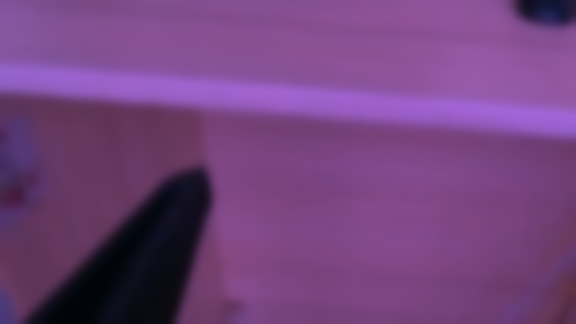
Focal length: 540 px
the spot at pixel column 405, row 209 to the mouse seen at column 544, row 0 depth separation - 472 mm
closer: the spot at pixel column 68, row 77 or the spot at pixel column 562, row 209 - The spot at pixel column 68, row 77
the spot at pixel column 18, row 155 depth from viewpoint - 482 mm
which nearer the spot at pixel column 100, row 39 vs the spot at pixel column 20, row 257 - The spot at pixel column 100, row 39
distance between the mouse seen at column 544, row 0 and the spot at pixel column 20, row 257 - 500 mm
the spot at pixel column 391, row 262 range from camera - 987 mm
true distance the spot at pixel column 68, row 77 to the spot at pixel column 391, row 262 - 741 mm
